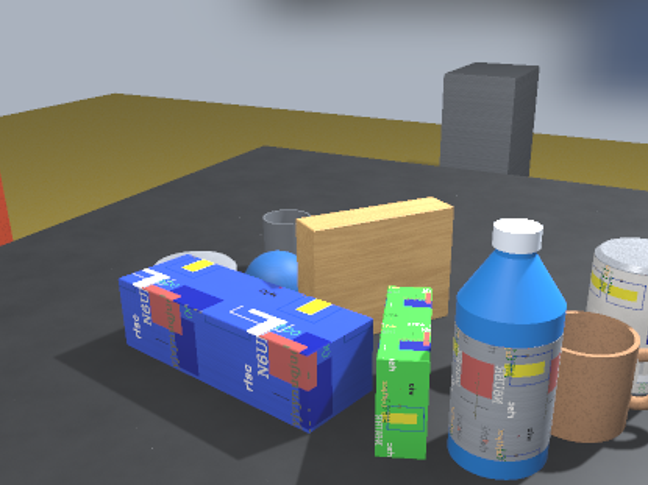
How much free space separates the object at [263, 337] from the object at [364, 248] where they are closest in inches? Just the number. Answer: 0.9
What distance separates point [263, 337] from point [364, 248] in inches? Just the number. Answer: 5.8
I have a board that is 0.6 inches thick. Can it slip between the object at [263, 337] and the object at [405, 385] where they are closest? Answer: Nope.
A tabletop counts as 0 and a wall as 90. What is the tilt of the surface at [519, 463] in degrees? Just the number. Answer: 89
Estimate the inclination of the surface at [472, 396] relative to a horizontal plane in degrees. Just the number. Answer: 90
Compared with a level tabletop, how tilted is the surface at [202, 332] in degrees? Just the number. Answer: 90
